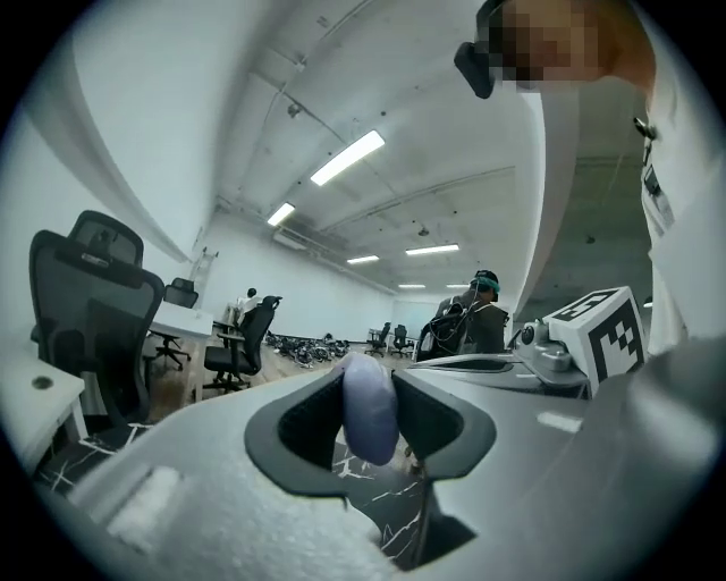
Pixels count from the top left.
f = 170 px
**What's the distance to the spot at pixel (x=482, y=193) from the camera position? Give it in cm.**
253.6cm from the camera.

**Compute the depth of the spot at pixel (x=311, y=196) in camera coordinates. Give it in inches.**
Roughly 134.0in.

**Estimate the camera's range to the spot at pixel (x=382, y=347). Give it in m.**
Looks like 6.026m.

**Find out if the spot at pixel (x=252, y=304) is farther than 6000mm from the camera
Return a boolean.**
false

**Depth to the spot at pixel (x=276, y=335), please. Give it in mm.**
About 4535mm from the camera.

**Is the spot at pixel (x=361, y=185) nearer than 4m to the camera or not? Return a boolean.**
true

